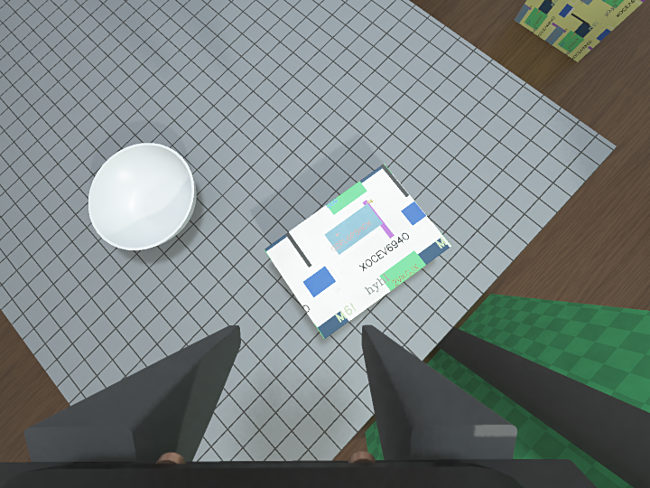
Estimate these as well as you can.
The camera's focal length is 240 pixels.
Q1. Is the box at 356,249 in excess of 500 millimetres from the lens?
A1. no

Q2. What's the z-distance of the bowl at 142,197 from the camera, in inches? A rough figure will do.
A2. 14 inches

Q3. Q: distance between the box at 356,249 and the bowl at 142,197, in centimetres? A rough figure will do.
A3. 32 centimetres

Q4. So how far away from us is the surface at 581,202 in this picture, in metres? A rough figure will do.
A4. 1.05 metres

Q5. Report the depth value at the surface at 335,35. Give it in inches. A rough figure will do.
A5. 15 inches

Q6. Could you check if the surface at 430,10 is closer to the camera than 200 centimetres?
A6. yes

